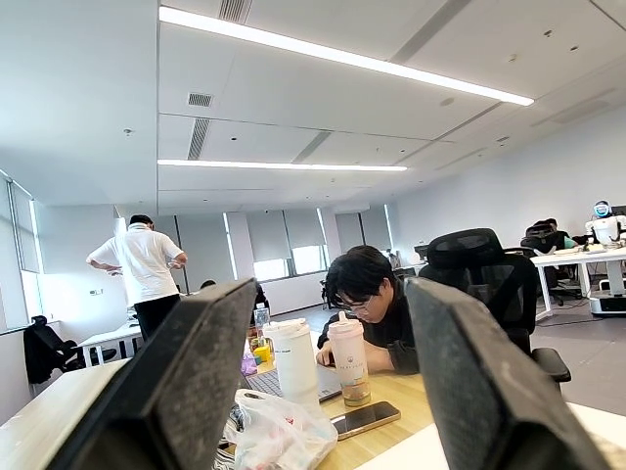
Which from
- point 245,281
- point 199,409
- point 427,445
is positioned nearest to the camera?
point 199,409

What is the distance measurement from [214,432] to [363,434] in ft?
1.818

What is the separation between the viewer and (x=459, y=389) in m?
0.062

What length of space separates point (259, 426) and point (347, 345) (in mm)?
237

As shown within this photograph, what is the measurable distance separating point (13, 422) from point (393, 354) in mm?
1067

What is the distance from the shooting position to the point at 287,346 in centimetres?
62.5

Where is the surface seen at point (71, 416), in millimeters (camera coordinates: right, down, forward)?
(-681, 428, 796)

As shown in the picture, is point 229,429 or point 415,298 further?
point 229,429

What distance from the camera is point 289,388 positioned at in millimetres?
624

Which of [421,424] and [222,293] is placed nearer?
[222,293]

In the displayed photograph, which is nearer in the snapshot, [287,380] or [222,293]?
[222,293]

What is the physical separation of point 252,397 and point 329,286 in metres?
0.433

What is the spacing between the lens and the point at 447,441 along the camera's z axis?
0.227ft

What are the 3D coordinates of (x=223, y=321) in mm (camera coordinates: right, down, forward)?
(-25, 16, 75)

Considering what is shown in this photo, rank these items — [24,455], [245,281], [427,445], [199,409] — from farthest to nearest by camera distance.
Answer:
[24,455] → [427,445] → [245,281] → [199,409]

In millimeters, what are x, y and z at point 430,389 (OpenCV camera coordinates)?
(28, 34, 77)

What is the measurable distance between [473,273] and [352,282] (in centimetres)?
56.0

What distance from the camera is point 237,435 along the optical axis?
50.8 cm

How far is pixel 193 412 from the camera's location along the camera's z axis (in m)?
0.063

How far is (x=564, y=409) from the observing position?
47 millimetres

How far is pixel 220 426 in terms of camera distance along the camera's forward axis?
0.074m

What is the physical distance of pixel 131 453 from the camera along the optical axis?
5.2 centimetres

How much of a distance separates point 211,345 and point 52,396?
1.358 m
